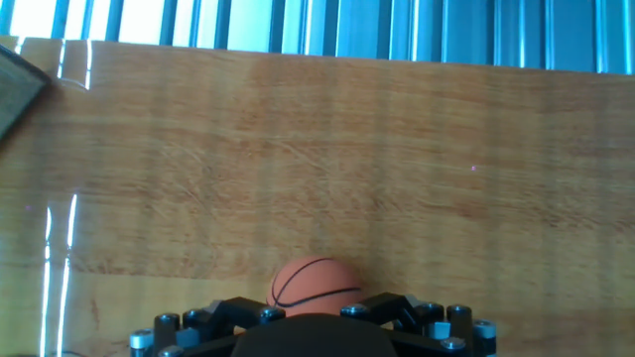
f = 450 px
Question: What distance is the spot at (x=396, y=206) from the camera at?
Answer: 12.3 in

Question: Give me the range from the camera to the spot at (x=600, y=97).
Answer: 12.9 in

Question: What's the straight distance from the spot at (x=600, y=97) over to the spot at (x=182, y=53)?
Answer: 12.1 in

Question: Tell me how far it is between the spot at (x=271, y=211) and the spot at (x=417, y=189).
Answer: 4.1 in

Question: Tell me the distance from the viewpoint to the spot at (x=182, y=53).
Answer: 12.9 in

